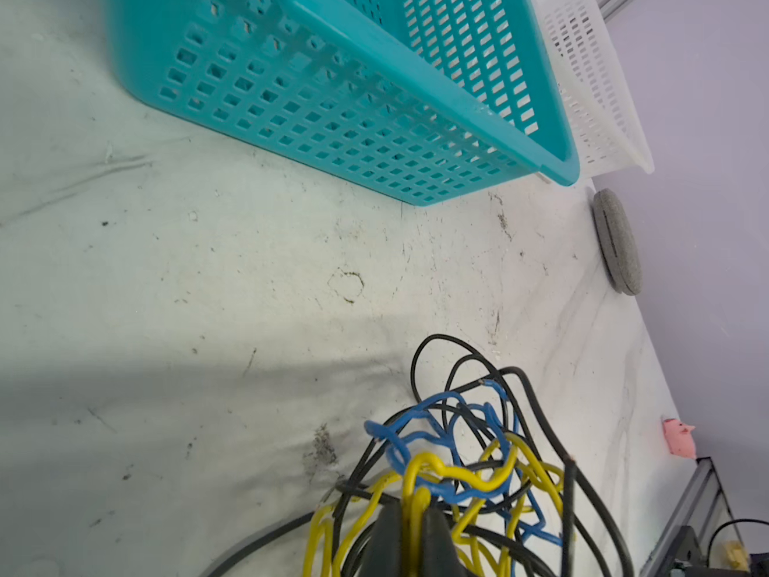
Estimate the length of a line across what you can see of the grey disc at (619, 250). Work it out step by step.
True size: about 15.5 cm
Edge pixels: (602, 190), (632, 295)
Size in the image = sqrt((632 - 602)^2 + (295 - 190)^2) = 109 px
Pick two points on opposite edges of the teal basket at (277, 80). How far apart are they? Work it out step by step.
True size: about 24.0 cm
Edge pixels: (125, 86), (556, 86)
Size in the image = 556 - 125 = 431 px
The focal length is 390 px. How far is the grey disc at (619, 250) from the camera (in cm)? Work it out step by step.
Depth = focal length * true size / size in the image = 390 * 15.5 / 109 = 55.5 cm
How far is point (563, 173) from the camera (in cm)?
22.1
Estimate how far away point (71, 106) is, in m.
0.158
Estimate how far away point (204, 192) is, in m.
0.185
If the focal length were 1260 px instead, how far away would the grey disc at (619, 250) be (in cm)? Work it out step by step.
Depth = focal length * true size / size in the image = 1260 * 15.5 / 109 = 179.2 cm
